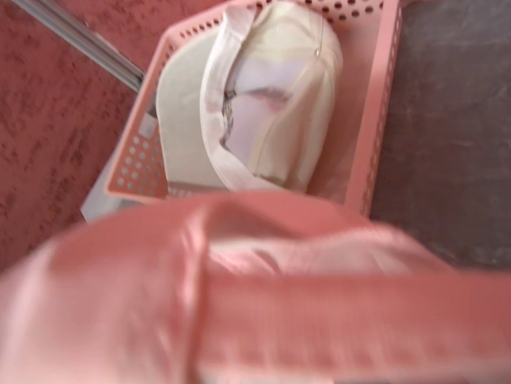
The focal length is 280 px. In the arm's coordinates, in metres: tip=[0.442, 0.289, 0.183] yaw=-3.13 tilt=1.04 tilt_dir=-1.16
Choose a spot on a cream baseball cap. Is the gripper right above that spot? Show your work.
Cream baseball cap: at (247, 84)
Going straight down, the gripper lands at: (377, 347)
Offset right in the picture ≈ -0.090 m
Offset up in the picture ≈ 0.260 m
Picture right, in the arm's axes = (cos(yaw), sin(yaw)) = (cos(-3.13), sin(-3.13)) = (-1.000, -0.012)
Picture up, in the arm's axes = (-sin(yaw), cos(yaw)) = (0.012, -1.000)
Move = offset right · picture right + offset up · picture up = -0.090 · (-1.000, -0.012) + 0.260 · (0.012, -1.000) = (0.093, -0.259) m
Goal = tip + move = (0.442, 0.289) + (0.093, -0.259) = (0.535, 0.030) m
Length of the move = √(0.093² + (-0.259)²) = 0.275 m
Lined up (within 0.02 m)? 0.275 ≥ 0.02, so no
